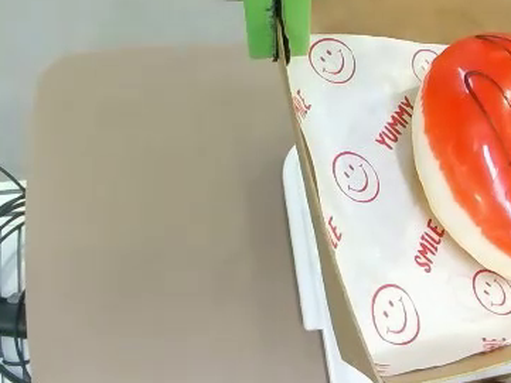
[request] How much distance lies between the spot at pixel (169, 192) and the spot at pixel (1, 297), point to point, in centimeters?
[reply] ~25.2 centimeters
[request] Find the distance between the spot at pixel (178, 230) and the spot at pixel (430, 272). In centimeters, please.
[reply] ~33.9 centimeters
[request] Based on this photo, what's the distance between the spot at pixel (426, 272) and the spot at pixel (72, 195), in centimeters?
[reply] ~39.3 centimeters
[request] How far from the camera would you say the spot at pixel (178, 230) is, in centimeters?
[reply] ~46.5 centimeters
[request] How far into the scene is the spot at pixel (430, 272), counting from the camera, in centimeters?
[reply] ~14.9 centimeters
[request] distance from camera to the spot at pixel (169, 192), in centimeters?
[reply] ~47.7 centimeters
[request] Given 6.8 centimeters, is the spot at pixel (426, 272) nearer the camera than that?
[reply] no
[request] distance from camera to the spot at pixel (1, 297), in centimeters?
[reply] ~53.7 centimeters
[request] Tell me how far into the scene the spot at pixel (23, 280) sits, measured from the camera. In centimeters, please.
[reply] ~54.8 centimeters
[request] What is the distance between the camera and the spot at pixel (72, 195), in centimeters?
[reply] ~47.0 centimeters
